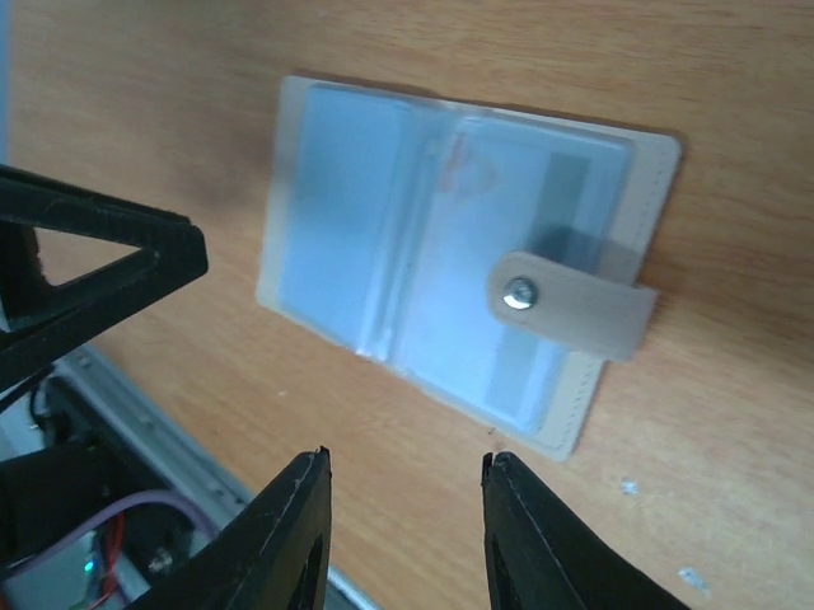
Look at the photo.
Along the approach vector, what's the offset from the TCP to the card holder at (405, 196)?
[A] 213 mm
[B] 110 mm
[B]
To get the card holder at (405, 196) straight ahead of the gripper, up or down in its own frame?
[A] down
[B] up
[B]
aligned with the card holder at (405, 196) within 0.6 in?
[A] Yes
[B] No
[B]
